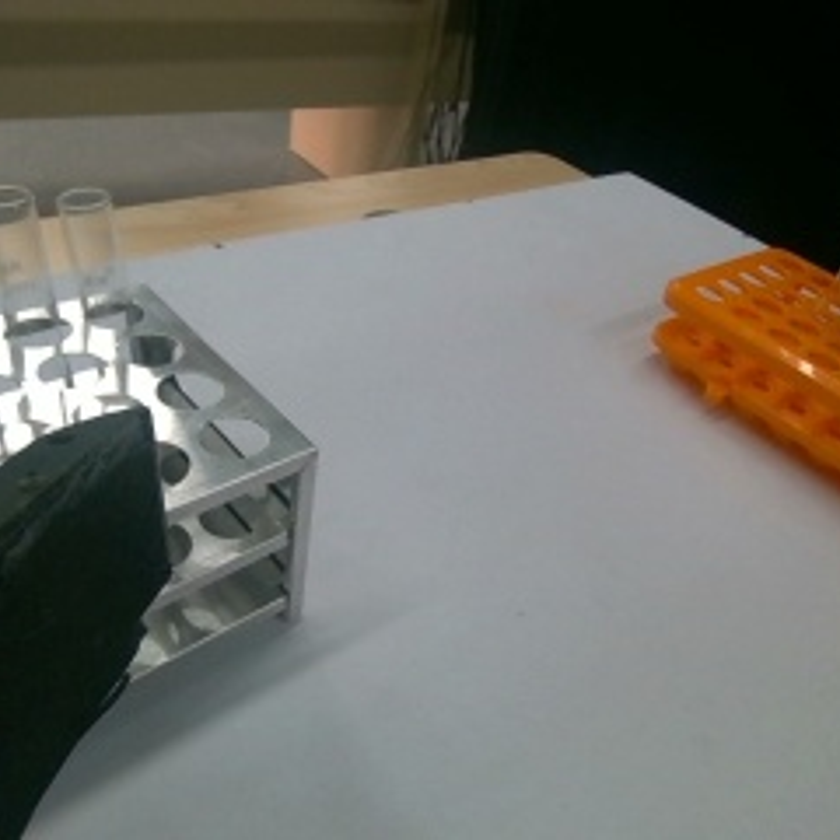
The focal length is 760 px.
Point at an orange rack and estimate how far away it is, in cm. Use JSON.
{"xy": [796, 348], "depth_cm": 36.9}
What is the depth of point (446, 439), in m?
0.342
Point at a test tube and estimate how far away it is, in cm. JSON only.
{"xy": [8, 218], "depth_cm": 20.7}
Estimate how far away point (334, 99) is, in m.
1.793
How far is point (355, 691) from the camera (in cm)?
23.7
